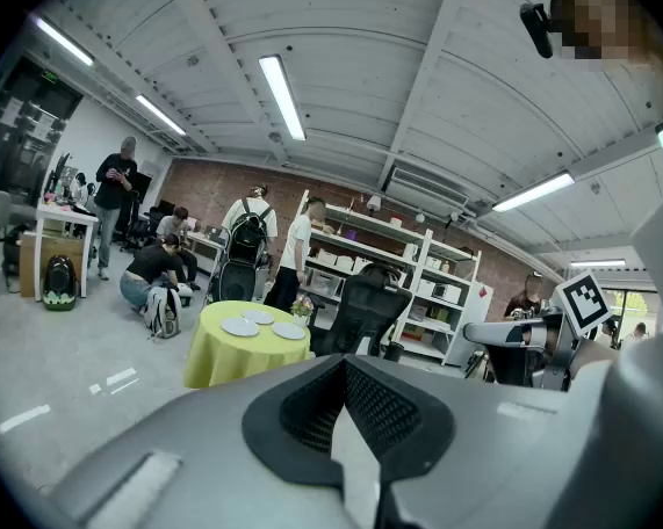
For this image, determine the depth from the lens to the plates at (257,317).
Close to 0.76m.

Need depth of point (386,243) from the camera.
Depth: 3.00m.

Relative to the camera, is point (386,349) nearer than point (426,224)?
Yes

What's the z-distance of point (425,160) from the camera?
Its depth is about 2.12m.

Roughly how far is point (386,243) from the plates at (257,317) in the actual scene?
Roughly 2.67m in a straight line.

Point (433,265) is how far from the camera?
Close to 2.37m.

